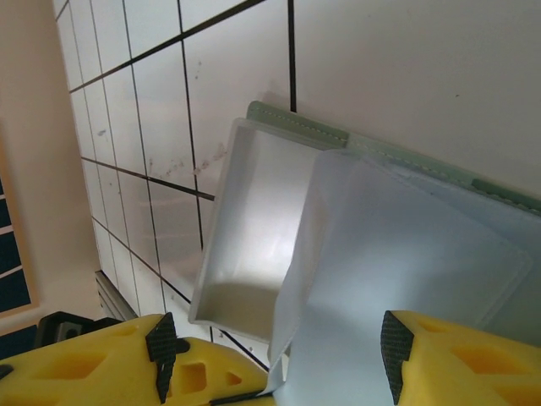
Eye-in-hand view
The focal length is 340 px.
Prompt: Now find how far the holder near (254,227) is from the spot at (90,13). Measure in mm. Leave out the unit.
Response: 339

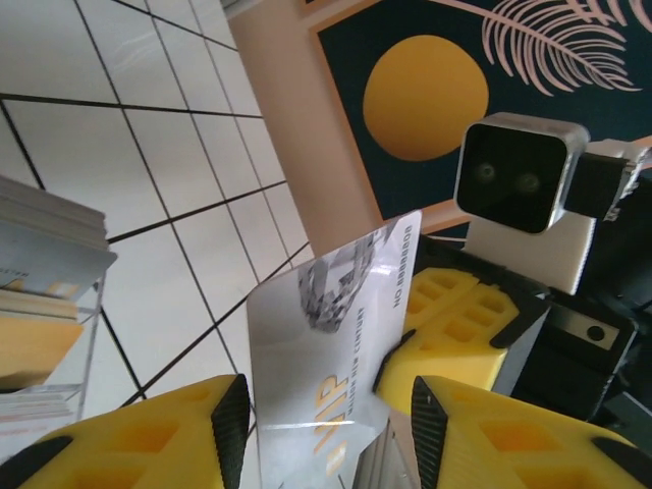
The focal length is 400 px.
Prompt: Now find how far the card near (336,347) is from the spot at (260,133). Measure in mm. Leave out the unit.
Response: 522

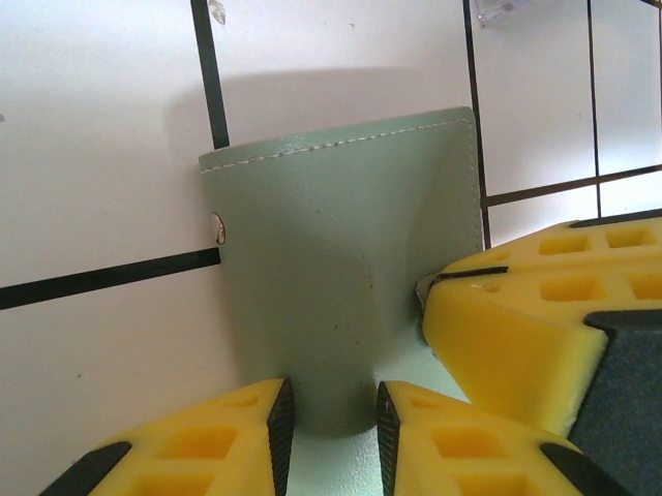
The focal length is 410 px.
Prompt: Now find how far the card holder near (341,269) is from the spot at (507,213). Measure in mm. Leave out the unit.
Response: 106

